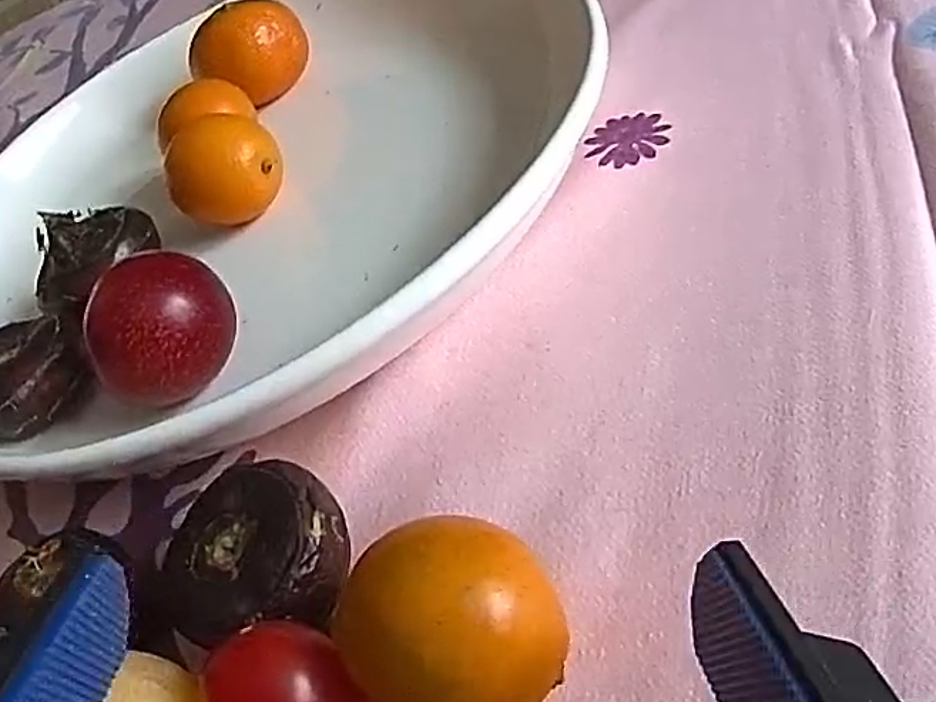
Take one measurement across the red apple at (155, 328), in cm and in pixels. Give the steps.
Actual size ≈ 3.8 cm
Edges: (83, 328), (235, 328)
Size in the image = 235 - 83 = 152 px
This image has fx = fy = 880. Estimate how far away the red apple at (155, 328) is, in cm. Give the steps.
Depth = focal length × actual size / size in the image = 880 × 3.8 / 152 = 22.0 cm
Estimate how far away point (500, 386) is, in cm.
19.8
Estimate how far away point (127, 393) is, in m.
0.206
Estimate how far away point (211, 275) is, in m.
0.214
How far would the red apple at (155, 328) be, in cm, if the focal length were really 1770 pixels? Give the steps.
Depth = focal length × actual size / size in the image = 1770 × 3.8 / 152 = 44.2 cm
